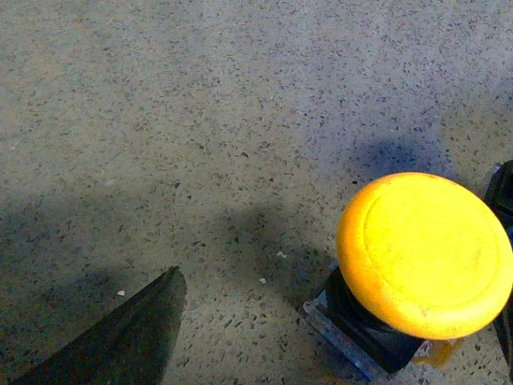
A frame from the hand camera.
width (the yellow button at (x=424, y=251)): 37 mm
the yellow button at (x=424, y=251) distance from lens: 76 mm
